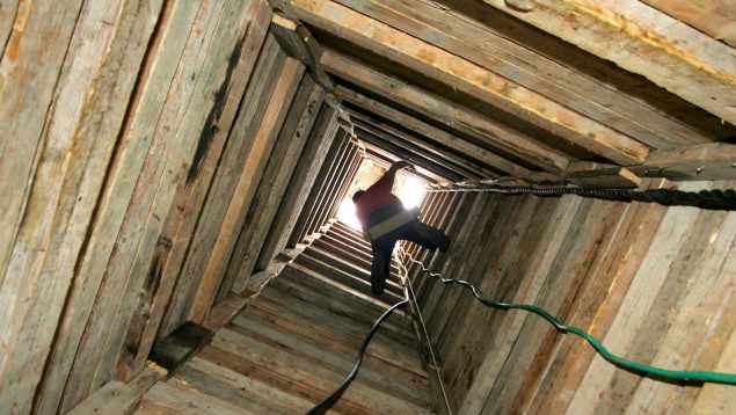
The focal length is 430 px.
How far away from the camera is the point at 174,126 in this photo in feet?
7.10

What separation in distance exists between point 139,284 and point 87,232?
756 millimetres

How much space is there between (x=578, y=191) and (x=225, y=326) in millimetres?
3325

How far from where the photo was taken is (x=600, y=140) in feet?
8.27

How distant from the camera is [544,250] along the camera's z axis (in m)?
3.67

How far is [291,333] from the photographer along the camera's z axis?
14.9 ft

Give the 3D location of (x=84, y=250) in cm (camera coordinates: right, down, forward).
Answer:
(-122, 19, 186)

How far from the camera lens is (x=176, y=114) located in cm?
214

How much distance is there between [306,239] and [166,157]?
22.6 ft

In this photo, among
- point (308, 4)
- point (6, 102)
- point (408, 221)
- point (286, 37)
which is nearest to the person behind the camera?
point (6, 102)

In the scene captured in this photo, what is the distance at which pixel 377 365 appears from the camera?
15.1 feet

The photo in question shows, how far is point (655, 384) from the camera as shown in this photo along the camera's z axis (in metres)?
2.11

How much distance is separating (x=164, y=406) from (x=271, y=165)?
225 cm

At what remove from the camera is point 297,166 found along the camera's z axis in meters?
5.45

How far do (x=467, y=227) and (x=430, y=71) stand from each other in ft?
13.5

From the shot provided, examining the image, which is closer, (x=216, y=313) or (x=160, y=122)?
(x=160, y=122)

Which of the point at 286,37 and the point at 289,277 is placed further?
the point at 289,277

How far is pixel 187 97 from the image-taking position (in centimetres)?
217

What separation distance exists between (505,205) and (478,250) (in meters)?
0.70

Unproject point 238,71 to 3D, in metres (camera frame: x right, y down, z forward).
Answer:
(-0.77, -0.81, 2.57)

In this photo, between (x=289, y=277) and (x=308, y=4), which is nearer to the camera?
(x=308, y=4)

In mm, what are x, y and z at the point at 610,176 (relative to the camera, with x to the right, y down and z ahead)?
(1582, -201, 2824)

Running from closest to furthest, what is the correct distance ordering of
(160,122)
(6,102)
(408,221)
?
(6,102), (160,122), (408,221)
